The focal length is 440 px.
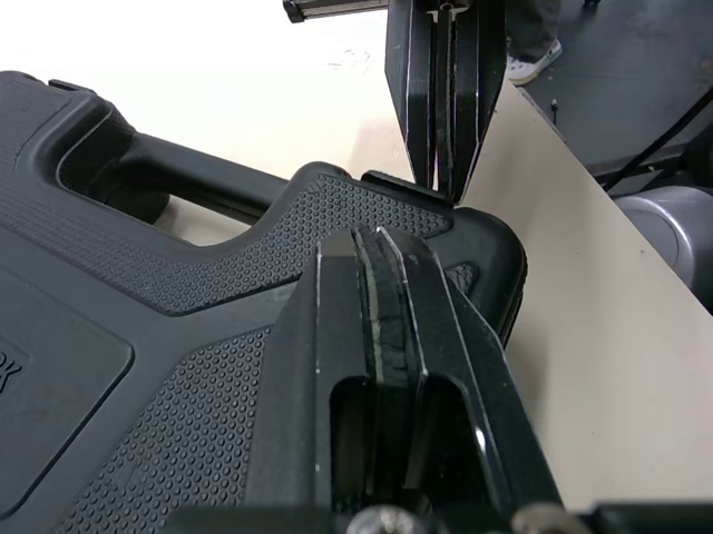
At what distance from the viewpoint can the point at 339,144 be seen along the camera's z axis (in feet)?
0.764

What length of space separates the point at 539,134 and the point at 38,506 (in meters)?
0.237

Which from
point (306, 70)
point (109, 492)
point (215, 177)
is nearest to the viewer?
point (109, 492)

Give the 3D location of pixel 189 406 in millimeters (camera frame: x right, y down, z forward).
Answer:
(-35, 30, 92)

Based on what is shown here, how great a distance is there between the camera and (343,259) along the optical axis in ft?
0.244

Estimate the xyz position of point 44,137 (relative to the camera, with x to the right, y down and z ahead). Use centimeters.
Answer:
(-11.0, -4.6, 15.2)

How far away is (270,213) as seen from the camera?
0.414 feet

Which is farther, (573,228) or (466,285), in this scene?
(573,228)

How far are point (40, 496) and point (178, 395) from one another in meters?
0.032

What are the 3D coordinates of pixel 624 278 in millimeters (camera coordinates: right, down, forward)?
(105, 5, 171)

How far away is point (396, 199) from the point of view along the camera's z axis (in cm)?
12.0

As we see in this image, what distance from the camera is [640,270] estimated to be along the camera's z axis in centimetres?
17.3

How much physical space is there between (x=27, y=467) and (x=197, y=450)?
0.039 metres

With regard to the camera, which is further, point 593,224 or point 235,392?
point 593,224

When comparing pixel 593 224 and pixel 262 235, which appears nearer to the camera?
pixel 262 235

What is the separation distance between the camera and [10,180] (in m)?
0.148

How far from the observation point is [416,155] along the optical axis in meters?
0.139

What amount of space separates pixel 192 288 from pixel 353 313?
6.5cm

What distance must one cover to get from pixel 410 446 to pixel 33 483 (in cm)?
8.3

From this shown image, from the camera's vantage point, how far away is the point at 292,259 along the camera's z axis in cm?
11.3

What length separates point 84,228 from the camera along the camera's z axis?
0.131 meters

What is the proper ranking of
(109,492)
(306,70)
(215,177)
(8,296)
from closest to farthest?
(109,492), (8,296), (215,177), (306,70)

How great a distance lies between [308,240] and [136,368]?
0.169 feet
